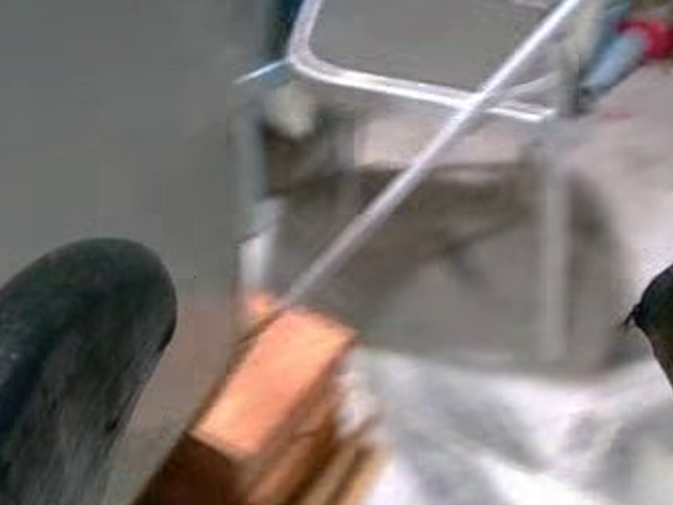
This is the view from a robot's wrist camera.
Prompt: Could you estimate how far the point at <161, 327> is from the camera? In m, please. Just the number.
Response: 0.102

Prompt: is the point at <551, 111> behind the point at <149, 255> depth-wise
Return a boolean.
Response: True

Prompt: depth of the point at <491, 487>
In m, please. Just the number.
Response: 0.955

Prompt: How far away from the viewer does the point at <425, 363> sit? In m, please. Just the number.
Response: 1.095

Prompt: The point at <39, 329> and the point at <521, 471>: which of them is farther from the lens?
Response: point at <521, 471>

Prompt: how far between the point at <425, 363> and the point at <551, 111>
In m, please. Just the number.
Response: 0.381

